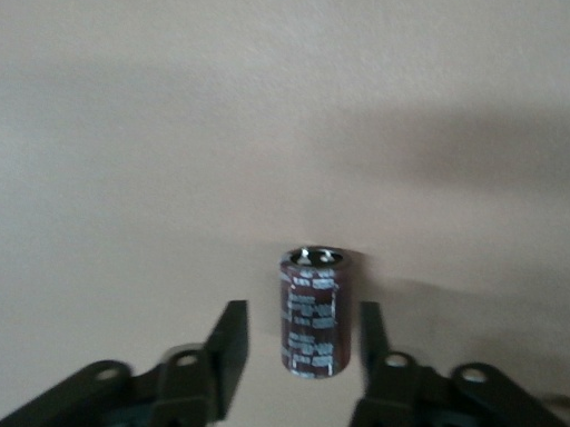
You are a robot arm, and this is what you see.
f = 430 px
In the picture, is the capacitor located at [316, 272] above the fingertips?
yes
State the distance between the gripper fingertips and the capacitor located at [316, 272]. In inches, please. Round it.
1 inch
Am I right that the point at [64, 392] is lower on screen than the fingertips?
yes
